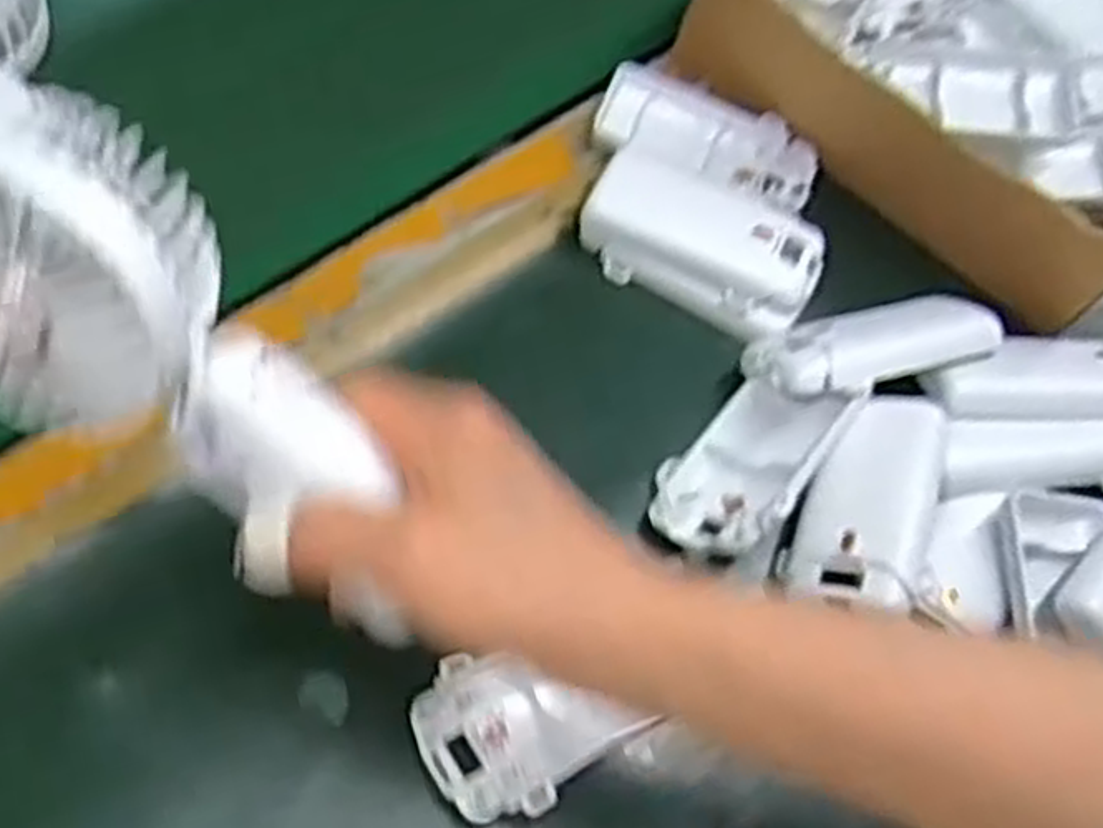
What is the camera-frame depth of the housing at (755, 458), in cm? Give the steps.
Opposite edges: (650, 529), (864, 399)
Physical size parallel to the image plane ≈ 9.1 cm
Size in the image = sqrt((864 - 650)^2 + (529 - 399)^2) = 250 px
Focal length ≈ 1200 px
Distance = focal length * physical size / size in the image = 1200 * 9.1 / 250 = 43.7 cm
